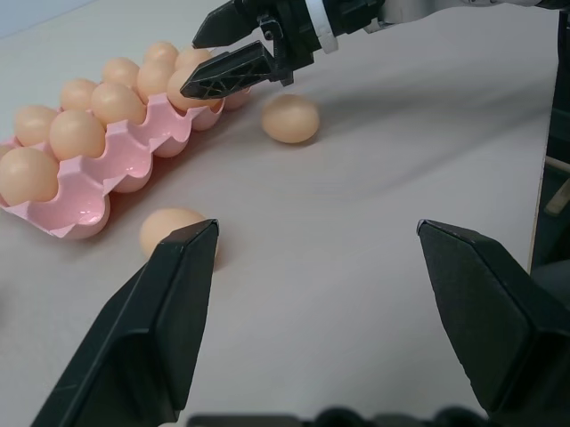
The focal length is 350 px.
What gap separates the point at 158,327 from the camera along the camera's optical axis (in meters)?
0.060

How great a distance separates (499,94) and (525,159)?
95 mm

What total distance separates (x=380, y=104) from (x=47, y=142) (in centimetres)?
28.2

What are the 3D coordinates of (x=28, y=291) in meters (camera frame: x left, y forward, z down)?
(0.162, 0.217, 0.048)

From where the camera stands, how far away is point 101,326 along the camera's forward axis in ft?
0.202

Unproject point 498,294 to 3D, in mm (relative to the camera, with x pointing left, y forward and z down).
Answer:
(-41, 67, 15)

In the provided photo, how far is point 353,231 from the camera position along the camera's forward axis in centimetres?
22.6

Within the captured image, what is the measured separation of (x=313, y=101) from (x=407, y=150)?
0.111m

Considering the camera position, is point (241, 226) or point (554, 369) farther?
point (241, 226)

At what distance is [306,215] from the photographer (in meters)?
0.240

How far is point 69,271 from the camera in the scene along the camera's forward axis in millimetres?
225

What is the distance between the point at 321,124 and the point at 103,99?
18.3 cm

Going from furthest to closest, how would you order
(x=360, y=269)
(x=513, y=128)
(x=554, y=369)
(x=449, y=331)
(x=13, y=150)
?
(x=513, y=128)
(x=13, y=150)
(x=360, y=269)
(x=449, y=331)
(x=554, y=369)

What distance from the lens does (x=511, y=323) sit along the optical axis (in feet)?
0.209

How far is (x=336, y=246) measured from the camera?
0.219 m

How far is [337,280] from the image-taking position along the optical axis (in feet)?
0.663

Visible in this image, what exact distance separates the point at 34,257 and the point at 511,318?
27.4cm

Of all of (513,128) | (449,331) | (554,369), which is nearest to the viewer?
(554,369)

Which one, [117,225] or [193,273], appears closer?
[193,273]

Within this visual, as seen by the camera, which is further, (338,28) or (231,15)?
(231,15)

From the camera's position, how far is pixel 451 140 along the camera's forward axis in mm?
280

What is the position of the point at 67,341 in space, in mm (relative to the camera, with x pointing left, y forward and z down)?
(121, 191, 70)

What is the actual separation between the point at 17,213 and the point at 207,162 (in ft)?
0.443
